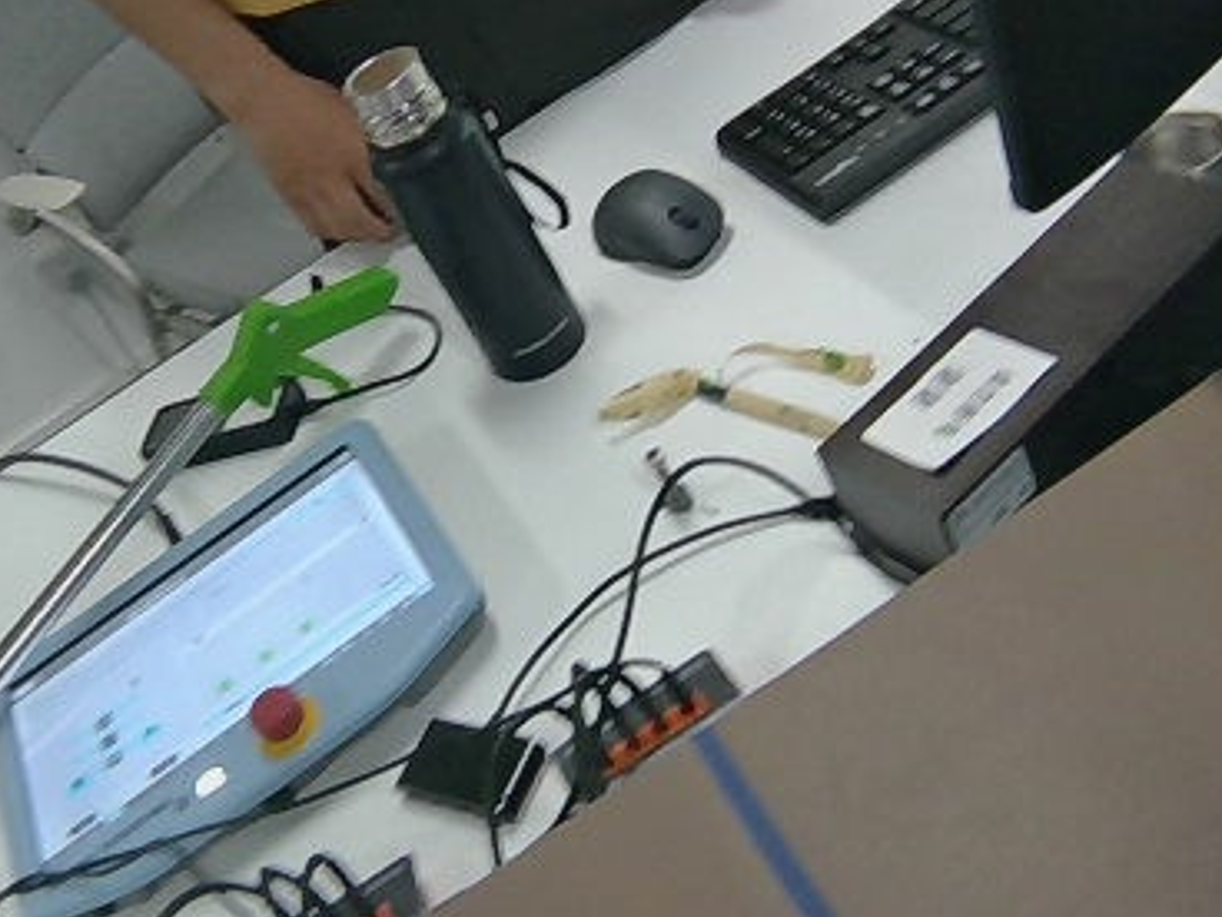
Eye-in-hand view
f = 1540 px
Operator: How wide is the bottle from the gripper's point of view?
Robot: 2.6 in
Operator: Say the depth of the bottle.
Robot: 35.3 in
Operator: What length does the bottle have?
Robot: 8.9 in
